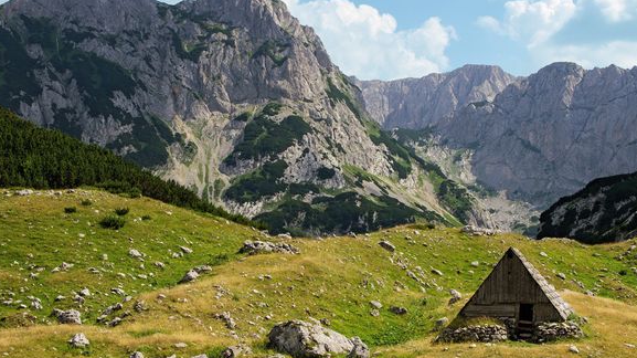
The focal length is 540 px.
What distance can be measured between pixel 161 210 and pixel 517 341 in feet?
131

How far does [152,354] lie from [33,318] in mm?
11241

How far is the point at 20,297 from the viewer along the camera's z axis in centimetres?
3452

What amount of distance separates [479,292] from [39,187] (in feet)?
179

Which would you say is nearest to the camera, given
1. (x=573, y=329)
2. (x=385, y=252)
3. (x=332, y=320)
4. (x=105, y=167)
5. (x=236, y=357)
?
(x=236, y=357)

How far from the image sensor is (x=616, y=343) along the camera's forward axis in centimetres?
2846

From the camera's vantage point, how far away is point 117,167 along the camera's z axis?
79.1 m

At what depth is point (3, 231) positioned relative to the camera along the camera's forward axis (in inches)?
1721

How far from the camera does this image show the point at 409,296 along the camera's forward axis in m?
43.7

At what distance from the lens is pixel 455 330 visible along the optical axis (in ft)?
103

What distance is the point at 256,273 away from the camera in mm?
39541

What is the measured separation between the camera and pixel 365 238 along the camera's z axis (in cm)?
5712

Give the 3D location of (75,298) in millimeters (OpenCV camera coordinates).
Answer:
(-15584, 7698, 35365)

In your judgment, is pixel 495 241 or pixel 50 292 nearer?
pixel 50 292

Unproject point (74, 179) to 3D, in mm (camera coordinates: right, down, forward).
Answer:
(-30918, 77, 69771)

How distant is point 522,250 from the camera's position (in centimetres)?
5827

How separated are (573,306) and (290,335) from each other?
19769 millimetres

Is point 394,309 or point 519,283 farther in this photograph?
point 394,309

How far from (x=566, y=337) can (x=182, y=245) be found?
33.6m

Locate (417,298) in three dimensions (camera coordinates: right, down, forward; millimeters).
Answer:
(7973, 9608, 43254)

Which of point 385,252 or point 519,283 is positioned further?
point 385,252

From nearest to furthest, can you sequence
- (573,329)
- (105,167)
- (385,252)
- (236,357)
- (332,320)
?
(236,357) < (573,329) < (332,320) < (385,252) < (105,167)

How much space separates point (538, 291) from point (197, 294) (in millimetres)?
20941
